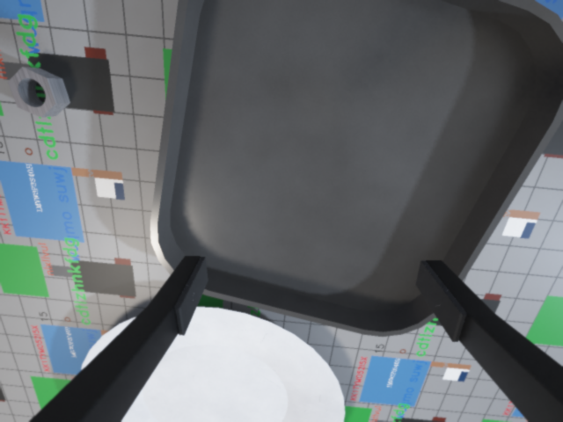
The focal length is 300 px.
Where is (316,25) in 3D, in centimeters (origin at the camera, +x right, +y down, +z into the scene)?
(2.1, -10.9, 17.7)

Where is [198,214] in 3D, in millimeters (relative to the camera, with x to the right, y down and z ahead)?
(-63, 3, 225)

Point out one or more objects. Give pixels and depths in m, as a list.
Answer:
- tray (348, 147): 0.203 m
- nut (29, 94): 0.194 m
- plate (235, 374): 0.286 m

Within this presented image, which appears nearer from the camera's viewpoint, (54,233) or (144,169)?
(144,169)

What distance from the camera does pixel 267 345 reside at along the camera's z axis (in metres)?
0.261

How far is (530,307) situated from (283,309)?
0.208 metres

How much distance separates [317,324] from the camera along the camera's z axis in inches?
10.43

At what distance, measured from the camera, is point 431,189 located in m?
0.212

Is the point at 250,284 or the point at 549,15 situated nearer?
the point at 549,15

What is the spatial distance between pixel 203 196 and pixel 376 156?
0.126 m

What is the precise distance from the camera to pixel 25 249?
0.807ft

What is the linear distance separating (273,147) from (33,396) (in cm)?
36.5

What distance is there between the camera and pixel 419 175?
0.683 ft

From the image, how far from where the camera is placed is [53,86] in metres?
0.187

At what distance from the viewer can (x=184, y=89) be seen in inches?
7.27

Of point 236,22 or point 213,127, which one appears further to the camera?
point 213,127

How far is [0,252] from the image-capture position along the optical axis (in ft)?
0.814

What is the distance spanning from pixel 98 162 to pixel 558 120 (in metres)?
0.293
